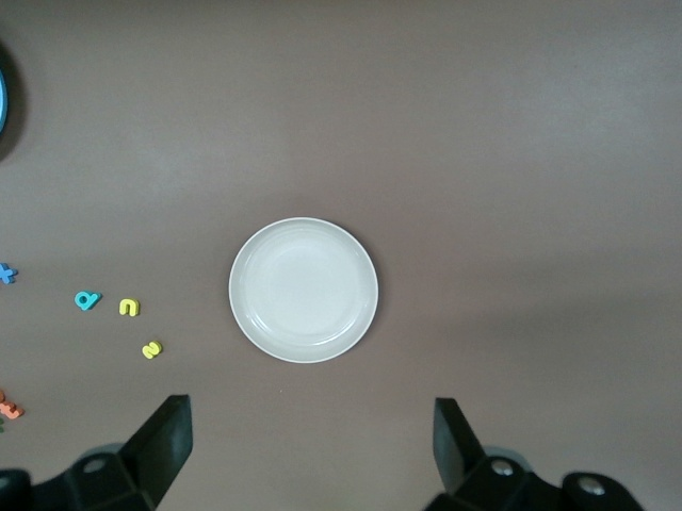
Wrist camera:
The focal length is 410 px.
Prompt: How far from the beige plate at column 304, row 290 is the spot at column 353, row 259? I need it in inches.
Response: 3.2 inches

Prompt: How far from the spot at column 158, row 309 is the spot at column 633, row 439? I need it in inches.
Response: 27.7 inches

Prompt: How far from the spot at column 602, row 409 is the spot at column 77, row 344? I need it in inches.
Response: 30.0 inches

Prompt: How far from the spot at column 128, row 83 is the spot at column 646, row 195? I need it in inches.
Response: 27.5 inches

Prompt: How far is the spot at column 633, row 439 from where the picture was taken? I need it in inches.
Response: 23.0 inches

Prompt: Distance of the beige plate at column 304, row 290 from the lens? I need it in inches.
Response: 22.4 inches

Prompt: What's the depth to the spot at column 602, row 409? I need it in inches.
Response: 22.8 inches

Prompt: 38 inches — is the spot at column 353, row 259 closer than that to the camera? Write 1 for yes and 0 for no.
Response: 1

